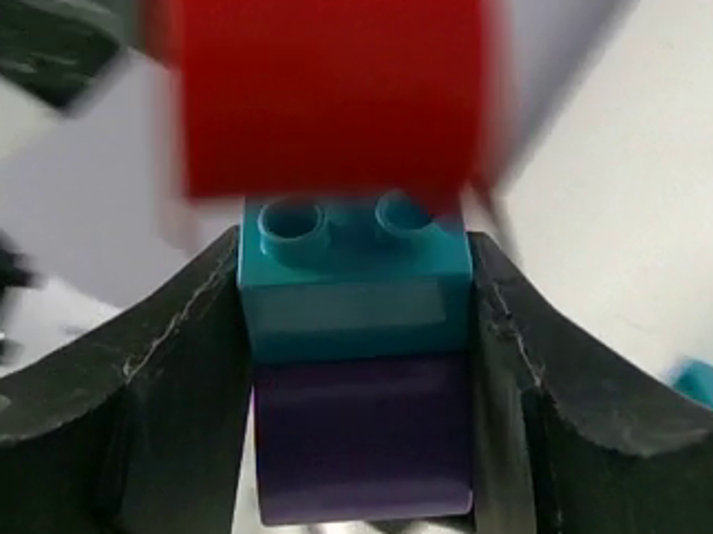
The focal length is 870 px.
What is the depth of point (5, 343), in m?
0.461
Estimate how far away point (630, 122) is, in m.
0.590
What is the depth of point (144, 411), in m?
0.080
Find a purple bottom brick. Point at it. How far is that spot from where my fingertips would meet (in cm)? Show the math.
Where the fingertips would meet: at (362, 246), depth ≈ 14.9 cm
Purple bottom brick: at (363, 440), depth ≈ 12.0 cm
Ahead = object depth - fingertip depth = 12.0 - 14.9 = -2.9 cm
Right of the fingertips ≈ 0.1 cm
Down from the fingertips ≈ 2.3 cm
Straight-line distance = sqrt(ahead^2 + right^2 + down^2) = sqrt((-2.9)^2 + 0.1^2 + 2.3^2) = 3.7 cm
